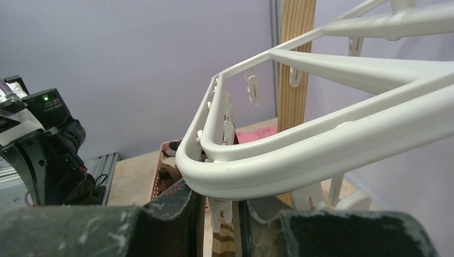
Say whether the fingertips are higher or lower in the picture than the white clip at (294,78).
Lower
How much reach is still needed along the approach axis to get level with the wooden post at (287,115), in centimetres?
22.8 centimetres
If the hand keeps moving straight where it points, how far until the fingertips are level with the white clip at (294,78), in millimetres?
242 millimetres
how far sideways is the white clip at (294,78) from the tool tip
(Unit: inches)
Right by 4.7 inches
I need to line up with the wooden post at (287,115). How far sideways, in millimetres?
Right by 121 millimetres
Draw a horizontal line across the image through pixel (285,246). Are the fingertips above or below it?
Above
